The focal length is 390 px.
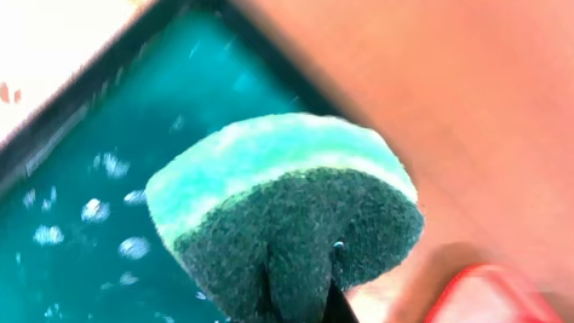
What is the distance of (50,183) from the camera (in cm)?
20.8

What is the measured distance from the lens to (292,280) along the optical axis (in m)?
0.071

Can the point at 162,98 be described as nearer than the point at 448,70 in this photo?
Yes

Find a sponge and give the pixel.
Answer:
[286, 206]

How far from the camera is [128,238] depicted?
0.223 meters

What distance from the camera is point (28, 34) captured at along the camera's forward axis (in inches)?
8.07

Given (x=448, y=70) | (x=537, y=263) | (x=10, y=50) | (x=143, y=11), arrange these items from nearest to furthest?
(x=10, y=50), (x=143, y=11), (x=448, y=70), (x=537, y=263)

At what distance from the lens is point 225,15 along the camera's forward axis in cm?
24.4

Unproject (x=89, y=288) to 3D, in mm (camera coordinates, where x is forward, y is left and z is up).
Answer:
(215, 107, -69)

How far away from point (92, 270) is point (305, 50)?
186 mm

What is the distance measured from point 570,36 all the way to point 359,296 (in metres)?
0.326

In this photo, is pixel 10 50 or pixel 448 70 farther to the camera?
pixel 448 70

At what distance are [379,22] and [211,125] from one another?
149 mm

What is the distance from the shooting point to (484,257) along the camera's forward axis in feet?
1.075

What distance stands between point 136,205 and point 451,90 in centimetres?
25.0

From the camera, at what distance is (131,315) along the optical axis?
0.732 feet

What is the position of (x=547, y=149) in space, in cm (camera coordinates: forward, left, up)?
(35.8, -24.4, 1.1)

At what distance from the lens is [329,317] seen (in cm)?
7.0
